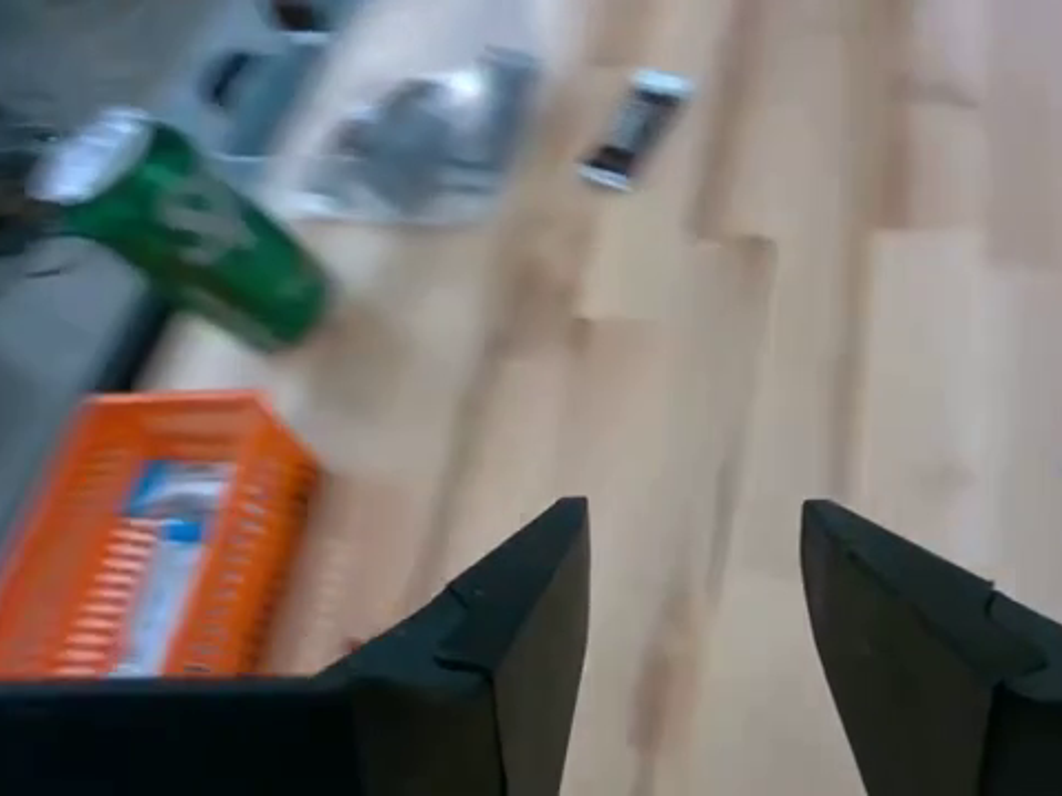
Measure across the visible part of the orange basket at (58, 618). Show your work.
Real span ≈ 10.5 cm
Opposite edges: (129, 397), (133, 632)
Span in the image = √((133 - 129)² + (632 - 397)²) = 235 px
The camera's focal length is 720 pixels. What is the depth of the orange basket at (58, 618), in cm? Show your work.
Depth = focal length × real span / span in the image = 720 × 10.5 / 235 = 32.2 cm
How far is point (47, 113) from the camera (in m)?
2.529
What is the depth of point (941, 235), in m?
0.297
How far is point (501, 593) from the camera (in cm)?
7.3
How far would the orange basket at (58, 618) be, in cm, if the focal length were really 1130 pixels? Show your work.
Depth = focal length × real span / span in the image = 1130 × 10.5 / 235 = 50.5 cm
